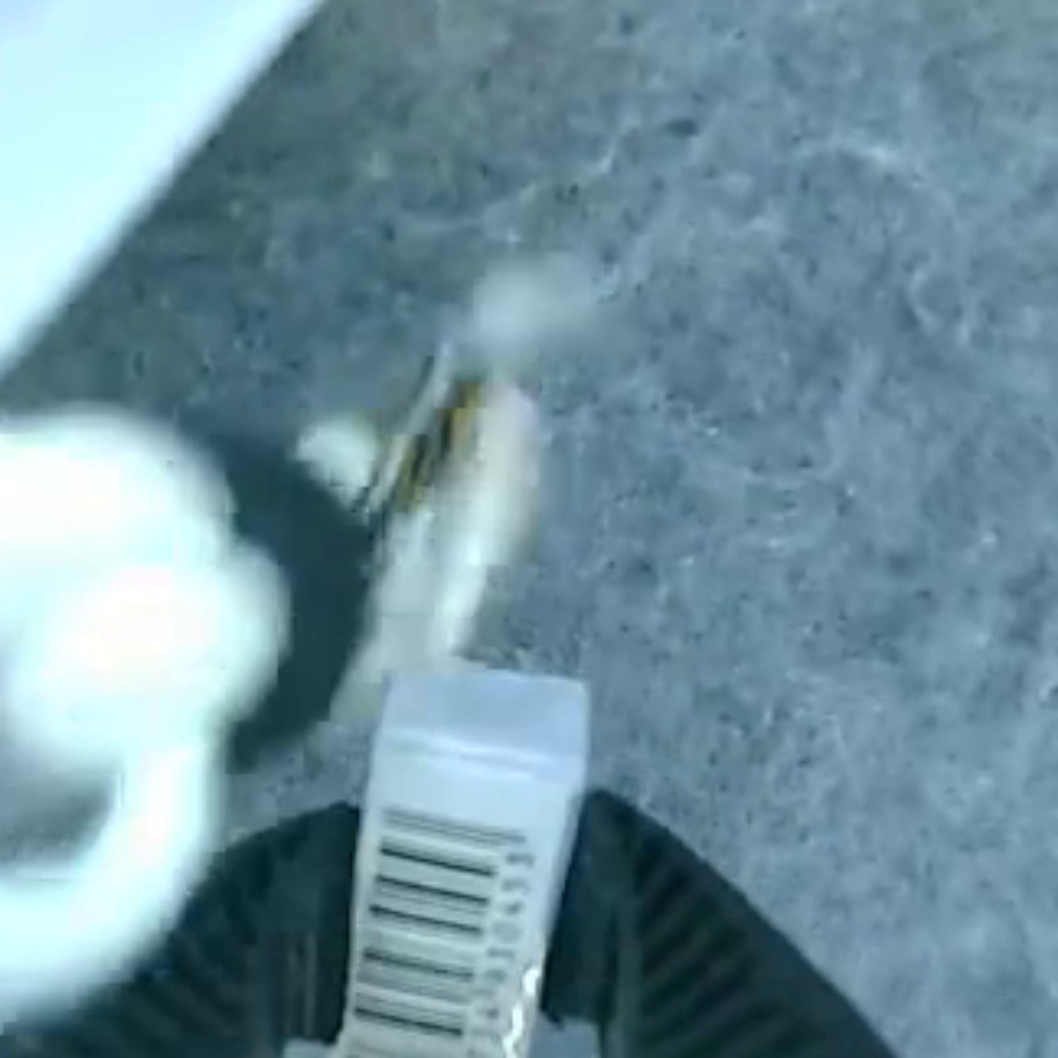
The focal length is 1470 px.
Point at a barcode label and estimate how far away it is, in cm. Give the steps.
Pixel: (439, 942)
Edges: (353, 968), (504, 993)
Size in pixels = √((504 - 353)² + (993 - 968)²) = 153 px
Physical size ≈ 1.3 cm
Depth = focal length × physical size / size in pixels = 1470 × 1.3 / 153 = 12.5 cm
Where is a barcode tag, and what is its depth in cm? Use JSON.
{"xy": [481, 752], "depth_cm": 11.8}
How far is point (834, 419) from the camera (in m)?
0.196
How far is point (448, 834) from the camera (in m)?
0.119
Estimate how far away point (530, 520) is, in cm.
20.8
